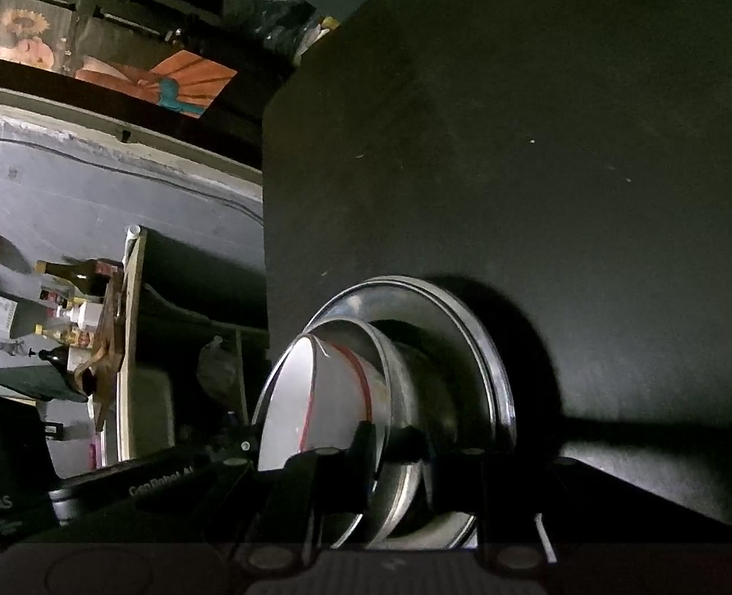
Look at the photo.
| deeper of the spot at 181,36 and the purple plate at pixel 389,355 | Can't see any purple plate |
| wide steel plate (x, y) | 481,347 |
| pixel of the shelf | 131,335 |
